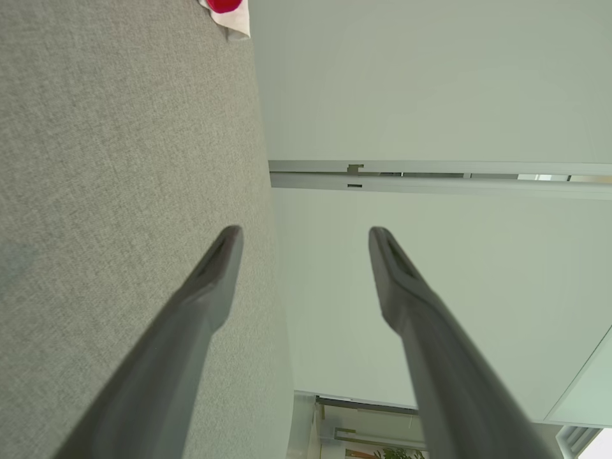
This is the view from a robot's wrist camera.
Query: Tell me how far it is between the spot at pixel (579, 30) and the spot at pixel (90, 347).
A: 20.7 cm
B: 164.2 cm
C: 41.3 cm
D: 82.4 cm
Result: D
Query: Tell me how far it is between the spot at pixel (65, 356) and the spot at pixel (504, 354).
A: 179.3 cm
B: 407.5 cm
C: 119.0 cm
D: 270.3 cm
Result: C
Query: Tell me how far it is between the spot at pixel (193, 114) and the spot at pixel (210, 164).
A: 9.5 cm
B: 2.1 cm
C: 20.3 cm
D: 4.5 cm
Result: D
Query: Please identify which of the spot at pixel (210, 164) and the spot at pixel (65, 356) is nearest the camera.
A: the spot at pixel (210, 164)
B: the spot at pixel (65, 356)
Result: B
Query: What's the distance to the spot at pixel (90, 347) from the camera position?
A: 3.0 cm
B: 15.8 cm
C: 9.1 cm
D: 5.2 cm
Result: B
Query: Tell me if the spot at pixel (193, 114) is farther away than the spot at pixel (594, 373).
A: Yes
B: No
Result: B
